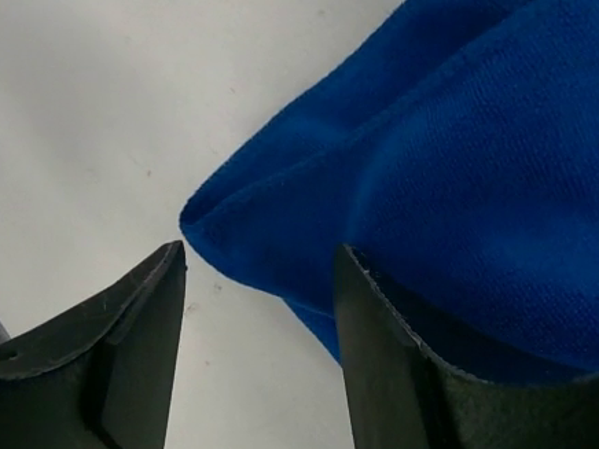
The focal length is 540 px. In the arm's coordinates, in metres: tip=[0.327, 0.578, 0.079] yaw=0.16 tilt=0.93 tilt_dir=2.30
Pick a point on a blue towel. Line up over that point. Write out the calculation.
Blue towel: pixel (496, 147)
Spot straight below the gripper: (293, 242)
Error right in the image ≈ 0.057 m
Error up in the image ≈ 0.031 m
Image right, in the arm's axes = (cos(yaw), sin(yaw)) = (cos(0.16), sin(0.16)) = (0.987, 0.159)
Image up, in the arm's axes = (-sin(yaw), cos(yaw)) = (-0.159, 0.987)
Move = error right × image right + error up × image up = 0.057 × (0.987, 0.159) + 0.031 × (-0.159, 0.987) = (0.051, 0.040) m
Target = tip + move = (0.327, 0.578) + (0.051, 0.040) = (0.378, 0.618) m
Distance to move = √(0.051² + 0.040²) = 0.065 m
Lined up before the move (within 0.02 m)? 0.065 ≥ 0.02, so no
